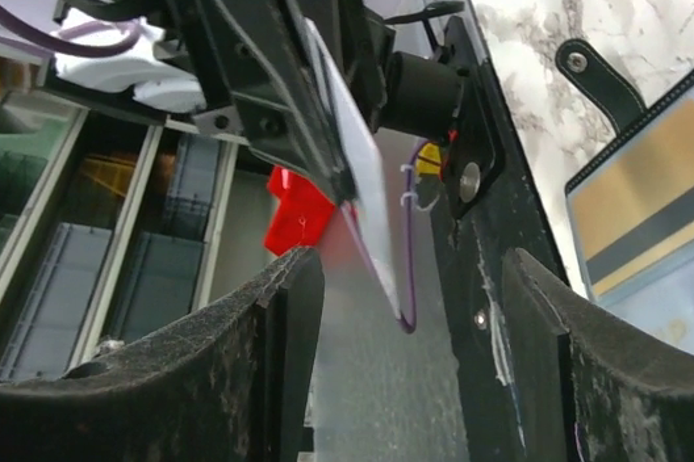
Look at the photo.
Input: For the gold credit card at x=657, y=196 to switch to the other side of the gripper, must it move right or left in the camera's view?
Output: left
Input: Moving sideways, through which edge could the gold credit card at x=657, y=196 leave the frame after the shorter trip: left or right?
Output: right
